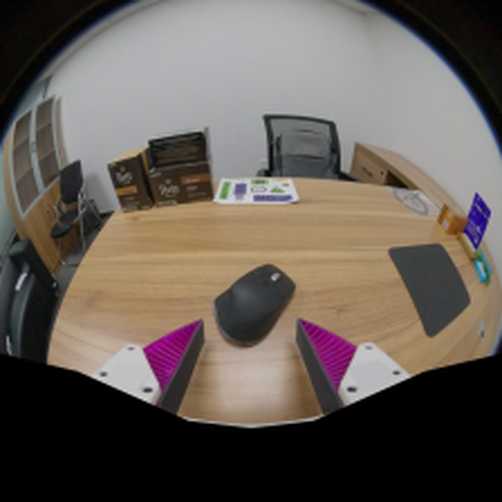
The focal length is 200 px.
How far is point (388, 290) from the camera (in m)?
0.261
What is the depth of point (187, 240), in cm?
35.2
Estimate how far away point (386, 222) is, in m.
0.393
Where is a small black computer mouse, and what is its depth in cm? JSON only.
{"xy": [245, 314], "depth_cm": 20.5}
